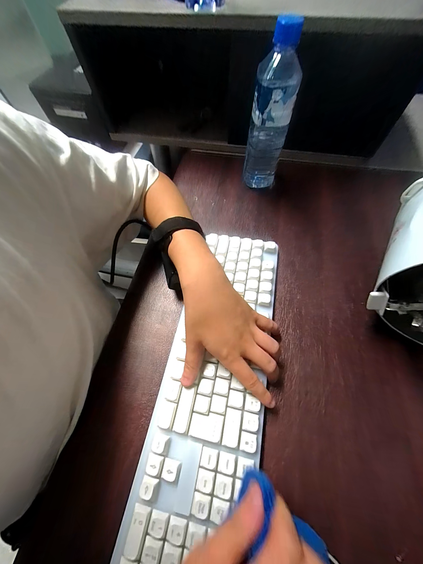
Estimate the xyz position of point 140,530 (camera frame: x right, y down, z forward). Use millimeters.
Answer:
(-68, 238, 196)

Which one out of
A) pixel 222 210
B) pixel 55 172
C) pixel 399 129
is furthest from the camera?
pixel 399 129

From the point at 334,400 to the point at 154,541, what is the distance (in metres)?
0.239

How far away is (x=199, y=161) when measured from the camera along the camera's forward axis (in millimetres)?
490

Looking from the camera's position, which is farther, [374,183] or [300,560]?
[374,183]

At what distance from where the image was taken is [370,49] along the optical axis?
331 mm

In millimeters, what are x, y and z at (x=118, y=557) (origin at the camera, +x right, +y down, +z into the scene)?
(-86, 257, 191)

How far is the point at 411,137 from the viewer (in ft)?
1.634

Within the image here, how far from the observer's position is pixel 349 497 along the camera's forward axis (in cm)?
22.2

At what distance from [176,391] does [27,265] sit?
0.202 metres

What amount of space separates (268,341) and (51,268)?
0.802ft

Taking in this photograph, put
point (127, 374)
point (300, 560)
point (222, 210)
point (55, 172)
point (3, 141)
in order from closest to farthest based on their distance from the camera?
point (300, 560), point (3, 141), point (55, 172), point (127, 374), point (222, 210)

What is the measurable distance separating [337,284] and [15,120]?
432 mm

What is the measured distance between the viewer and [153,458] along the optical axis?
0.221 meters

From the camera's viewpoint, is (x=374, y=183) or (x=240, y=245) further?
(x=374, y=183)

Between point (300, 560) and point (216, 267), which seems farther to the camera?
point (216, 267)

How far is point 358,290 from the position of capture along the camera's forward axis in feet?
1.069

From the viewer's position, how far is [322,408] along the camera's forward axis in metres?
0.256

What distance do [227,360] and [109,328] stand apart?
0.202 m

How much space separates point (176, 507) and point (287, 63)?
1.843 feet

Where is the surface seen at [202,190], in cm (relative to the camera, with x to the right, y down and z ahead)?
(-2.0, -19.4, 43.4)

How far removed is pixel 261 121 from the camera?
32.7 centimetres

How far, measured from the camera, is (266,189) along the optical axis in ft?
1.409
